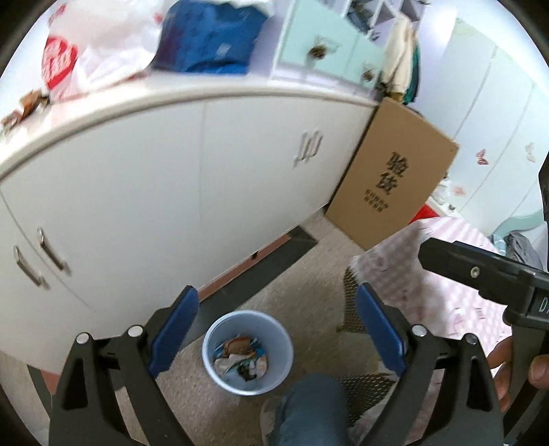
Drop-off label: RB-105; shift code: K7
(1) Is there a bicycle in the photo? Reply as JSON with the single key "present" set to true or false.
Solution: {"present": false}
(2) Let me know the depth of the surface at [243, 344]. [cm] Return JSON.
Solution: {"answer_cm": 66.3}
(3) Find the depth of the small pale-blue round plastic bin at [248, 353]. [cm] Return JSON.
Solution: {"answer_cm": 65.3}
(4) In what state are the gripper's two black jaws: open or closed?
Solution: Open
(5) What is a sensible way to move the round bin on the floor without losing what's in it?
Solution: Grip it by the rim and keep it upright so the contents don't spill.
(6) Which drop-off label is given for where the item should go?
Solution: RB-105
(7) the surface at [446, 257] further from lens than the surface at [224, 392]
Return JSON.
Solution: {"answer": false}
